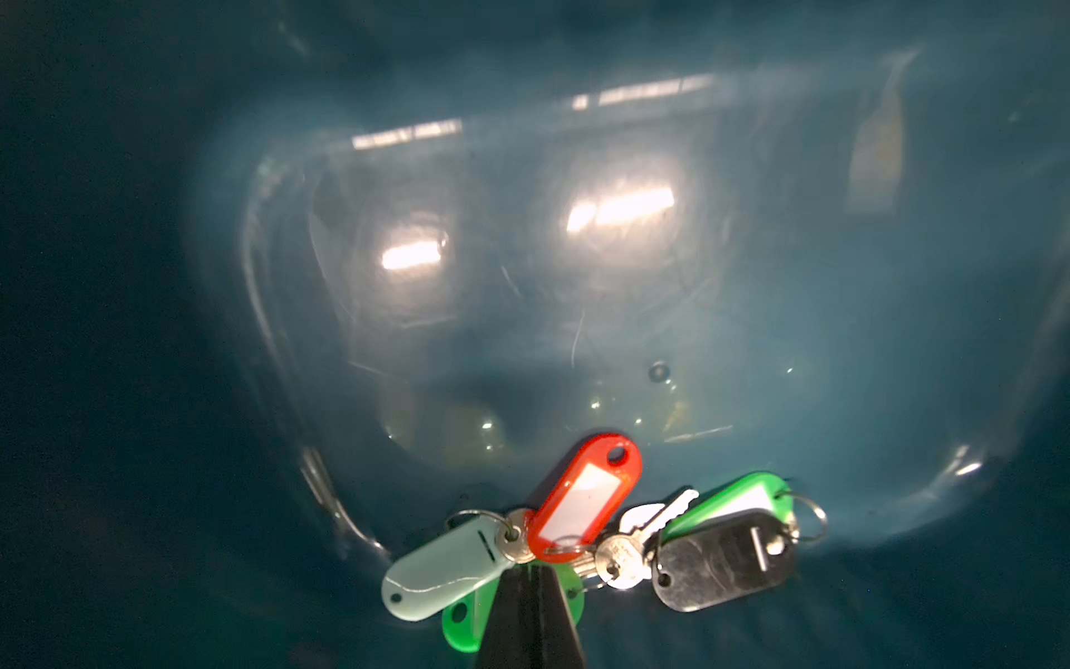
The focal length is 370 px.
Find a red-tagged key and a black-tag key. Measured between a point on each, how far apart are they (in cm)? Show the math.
Red-tagged key: pixel (603, 472), depth ~ 11.8 cm
Black-tag key: pixel (733, 558), depth ~ 12.5 cm
Offset in the image plane ~ 5.3 cm
Depth offset = 12.5 - 11.8 = 0.7 cm
Straight-line distance = sqrt(offset in the image plane**2 + depth offset**2) = sqrt(5.3**2 + 0.7**2) = 5.3 cm
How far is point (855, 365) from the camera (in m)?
0.116
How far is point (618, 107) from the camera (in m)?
0.085
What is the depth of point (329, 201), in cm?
8.5
